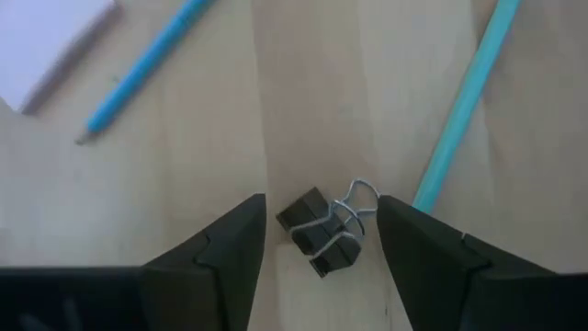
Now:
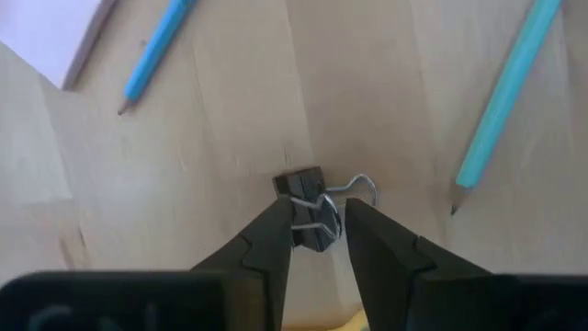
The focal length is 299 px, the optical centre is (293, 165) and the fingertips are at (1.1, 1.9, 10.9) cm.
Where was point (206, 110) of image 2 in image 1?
[168, 148]
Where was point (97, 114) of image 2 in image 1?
[54, 142]
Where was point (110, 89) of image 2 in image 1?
[73, 119]
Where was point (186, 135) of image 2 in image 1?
[145, 171]
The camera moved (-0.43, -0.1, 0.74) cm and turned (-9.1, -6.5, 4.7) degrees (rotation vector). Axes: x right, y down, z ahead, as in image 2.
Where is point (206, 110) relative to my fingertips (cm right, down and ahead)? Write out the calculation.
Match in image 1: (168, 148)
Lens distortion: small
With the camera's turn undone = (168, 148) rotated by (9.1, 6.5, -4.7) degrees = (201, 110)
Disparity in x = 201 - 206 = -5 px, too small to triangulate
Estimated depth: about 13.6 cm
Right of the camera = (x - centre x) * depth / focal length = (206 - 293) * 13.6 / 299 = -4.0 cm
Down from the camera = (y - centre y) * depth / focal length = (110 - 165) * 13.6 / 299 = -2.5 cm
From the fingertips = (right, down, depth) - fingertips = (-4.0, -2.5, 13.6) - (1.1, 1.9, 10.9) = (-5.1, -4.4, 2.7) cm
If I closed now, would that point be between the fingertips? no
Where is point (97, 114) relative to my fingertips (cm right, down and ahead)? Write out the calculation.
Match in image 1: (54, 142)
Lens distortion: small
With the camera's turn undone = (54, 142) rotated by (9.1, 6.5, -4.7) degrees = (99, 114)
Disparity in x = 99 - 97 = 2 px, too small to triangulate
Estimated depth: about 15.2 cm
Right of the camera = (x - centre x) * depth / focal length = (97 - 293) * 15.2 / 299 = -10.0 cm
Down from the camera = (y - centre y) * depth / focal length = (114 - 165) * 15.2 / 299 = -2.6 cm
From the fingertips = (right, down, depth) - fingertips = (-10.0, -2.6, 15.2) - (1.1, 1.9, 10.9) = (-11.1, -4.5, 4.3) cm
If I closed now, would that point be between the fingertips? no
